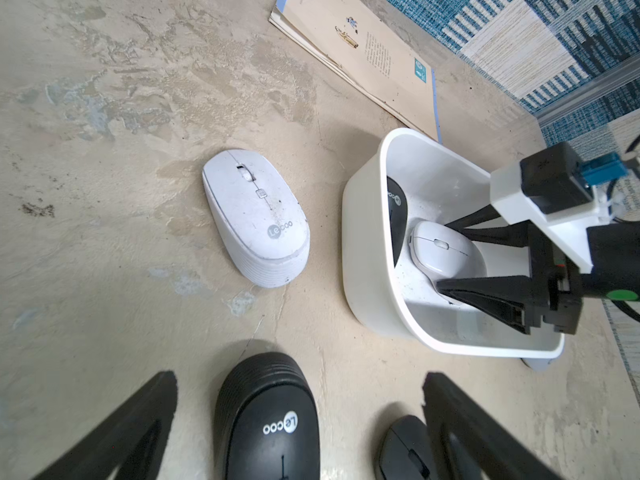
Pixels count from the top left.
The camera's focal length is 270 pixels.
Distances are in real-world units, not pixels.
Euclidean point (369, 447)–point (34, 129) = 11in
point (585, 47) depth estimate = 23in
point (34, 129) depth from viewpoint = 5in
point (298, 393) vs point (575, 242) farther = Point (575, 242)
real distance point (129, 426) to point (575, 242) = 11in
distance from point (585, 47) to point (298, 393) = 33in
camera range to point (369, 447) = 8in
